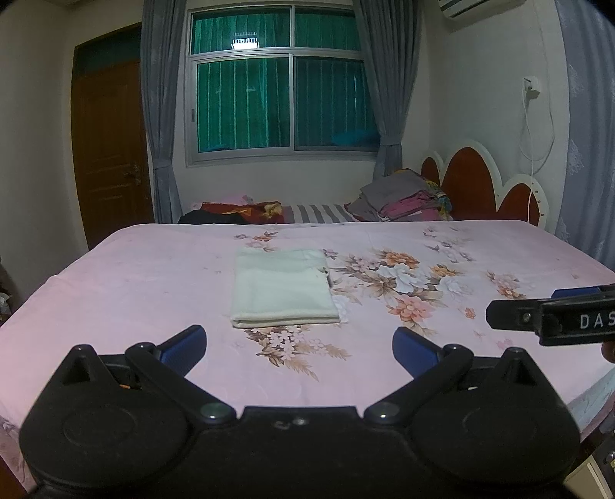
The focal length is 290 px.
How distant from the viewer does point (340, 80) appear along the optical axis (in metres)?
2.002

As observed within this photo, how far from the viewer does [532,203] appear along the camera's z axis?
3.435ft

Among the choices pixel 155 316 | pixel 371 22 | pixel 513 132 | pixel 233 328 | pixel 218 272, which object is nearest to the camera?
pixel 233 328

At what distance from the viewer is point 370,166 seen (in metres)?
2.248

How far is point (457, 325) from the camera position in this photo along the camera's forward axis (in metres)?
0.377

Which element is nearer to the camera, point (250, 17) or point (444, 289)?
point (444, 289)

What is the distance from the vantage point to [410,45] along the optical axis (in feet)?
5.729

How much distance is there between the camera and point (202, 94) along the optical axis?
1955 millimetres

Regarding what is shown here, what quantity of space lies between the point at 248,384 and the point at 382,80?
232.7 cm

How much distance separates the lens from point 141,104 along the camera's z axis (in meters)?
1.842

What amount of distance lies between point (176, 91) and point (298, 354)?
2326 mm

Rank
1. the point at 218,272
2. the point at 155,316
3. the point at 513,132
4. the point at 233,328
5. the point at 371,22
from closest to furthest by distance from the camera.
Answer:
1. the point at 233,328
2. the point at 155,316
3. the point at 218,272
4. the point at 513,132
5. the point at 371,22

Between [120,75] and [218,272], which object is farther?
[120,75]

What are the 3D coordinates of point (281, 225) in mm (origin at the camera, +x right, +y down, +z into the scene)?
(-69, -116, 941)

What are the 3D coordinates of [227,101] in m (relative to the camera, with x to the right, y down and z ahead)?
(-0.612, -1.287, 2.007)

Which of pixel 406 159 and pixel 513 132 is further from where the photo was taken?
pixel 406 159

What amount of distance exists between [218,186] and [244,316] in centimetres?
203.8

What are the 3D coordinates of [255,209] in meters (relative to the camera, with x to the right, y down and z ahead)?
(-0.287, -0.312, 1.714)

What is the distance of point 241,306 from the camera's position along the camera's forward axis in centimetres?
41.1

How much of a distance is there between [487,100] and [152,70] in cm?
239.5

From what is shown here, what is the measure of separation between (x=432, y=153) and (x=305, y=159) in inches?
41.06

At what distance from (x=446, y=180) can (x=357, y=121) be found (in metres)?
0.879

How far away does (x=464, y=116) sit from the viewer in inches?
62.52
